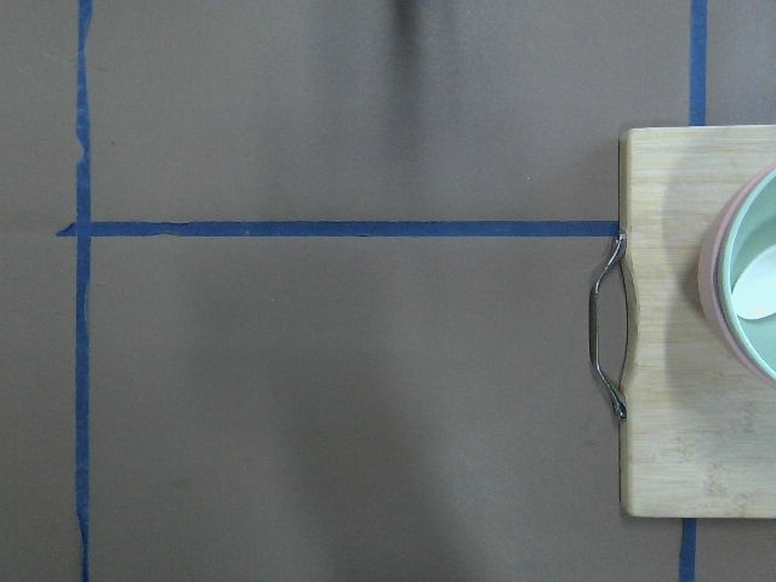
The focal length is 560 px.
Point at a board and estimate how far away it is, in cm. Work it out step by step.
Pixel: (699, 429)
Edges: (697, 127), (697, 517)
Size in the image = 517 - 127 = 390 px
Physical size ≈ 23.7 cm
Depth = focal length * physical size / size in the image = 560 * 23.7 / 390 = 34.0 cm
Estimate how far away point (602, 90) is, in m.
0.357
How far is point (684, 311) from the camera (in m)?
0.340
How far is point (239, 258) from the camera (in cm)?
37.4
